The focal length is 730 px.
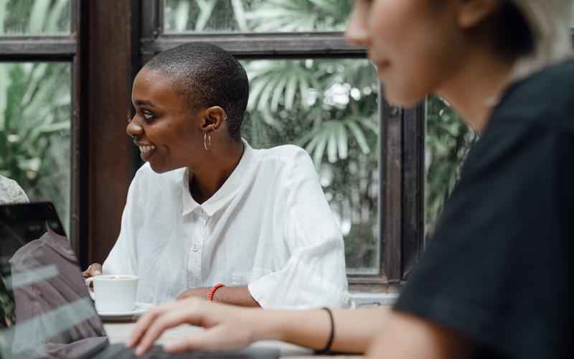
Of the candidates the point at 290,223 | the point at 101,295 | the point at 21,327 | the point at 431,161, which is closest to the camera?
the point at 21,327

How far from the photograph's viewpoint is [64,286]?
39.8 inches

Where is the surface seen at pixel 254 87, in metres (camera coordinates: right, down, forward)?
(-0.10, -0.28, 2.25)

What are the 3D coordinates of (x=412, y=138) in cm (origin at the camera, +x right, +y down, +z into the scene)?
(37, -12, 218)

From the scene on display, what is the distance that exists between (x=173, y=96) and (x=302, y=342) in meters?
0.92

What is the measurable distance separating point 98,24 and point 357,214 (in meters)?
0.98

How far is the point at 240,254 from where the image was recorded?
1.66 meters

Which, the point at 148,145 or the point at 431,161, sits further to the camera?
the point at 431,161

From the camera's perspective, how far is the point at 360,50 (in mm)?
2184

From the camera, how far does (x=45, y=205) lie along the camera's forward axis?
3.39 feet

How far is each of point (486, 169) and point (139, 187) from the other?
4.51 feet

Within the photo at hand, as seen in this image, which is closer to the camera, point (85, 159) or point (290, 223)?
point (290, 223)

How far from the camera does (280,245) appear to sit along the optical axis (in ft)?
5.24

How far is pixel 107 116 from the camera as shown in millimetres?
2221

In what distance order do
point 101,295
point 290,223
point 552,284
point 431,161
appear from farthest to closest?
point 431,161 > point 290,223 > point 101,295 > point 552,284

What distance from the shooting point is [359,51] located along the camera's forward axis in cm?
219

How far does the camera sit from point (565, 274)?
49 cm

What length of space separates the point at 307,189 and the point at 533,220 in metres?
1.11

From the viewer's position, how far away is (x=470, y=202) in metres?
0.52

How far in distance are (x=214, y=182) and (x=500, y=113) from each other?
4.02 ft

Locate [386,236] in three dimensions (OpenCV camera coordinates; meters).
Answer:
(0.30, 0.17, 2.21)

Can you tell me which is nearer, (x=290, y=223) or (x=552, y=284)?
(x=552, y=284)

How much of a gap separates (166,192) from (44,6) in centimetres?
90
